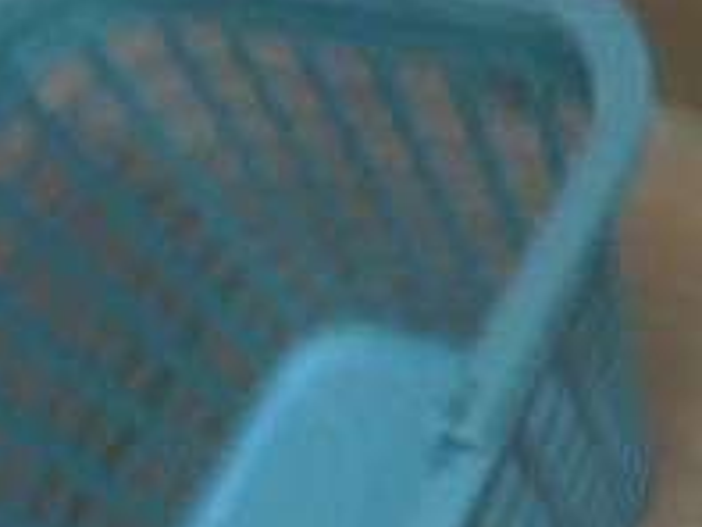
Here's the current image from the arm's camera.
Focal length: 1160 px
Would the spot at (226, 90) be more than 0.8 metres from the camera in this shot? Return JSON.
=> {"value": false}
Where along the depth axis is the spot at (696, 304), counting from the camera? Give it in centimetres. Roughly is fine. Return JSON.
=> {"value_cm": 63}
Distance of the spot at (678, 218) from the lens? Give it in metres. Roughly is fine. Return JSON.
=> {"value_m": 0.66}
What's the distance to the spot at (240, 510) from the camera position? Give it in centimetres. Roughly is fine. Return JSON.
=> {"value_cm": 65}
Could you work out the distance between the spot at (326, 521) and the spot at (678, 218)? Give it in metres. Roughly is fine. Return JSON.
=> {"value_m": 0.26}
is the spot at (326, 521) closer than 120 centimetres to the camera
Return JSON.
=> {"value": true}
